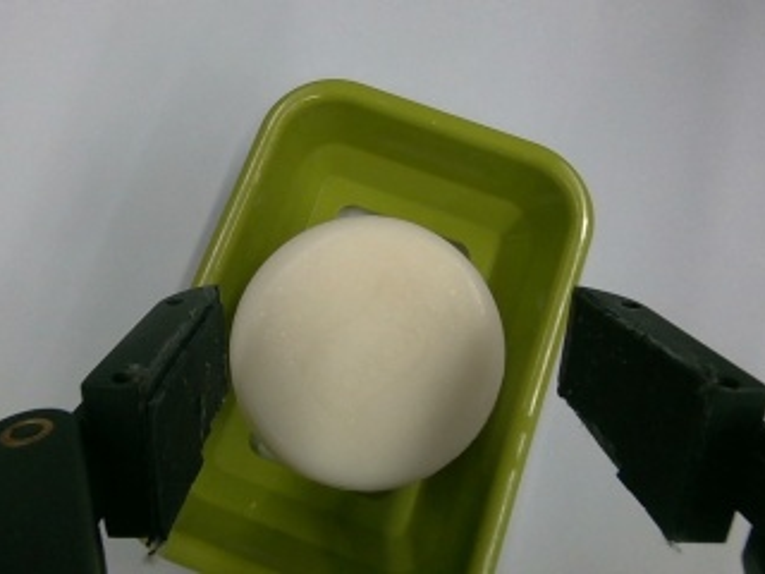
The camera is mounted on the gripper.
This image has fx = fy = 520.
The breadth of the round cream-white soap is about 6 cm.
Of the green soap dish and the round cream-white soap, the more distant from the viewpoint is the green soap dish.
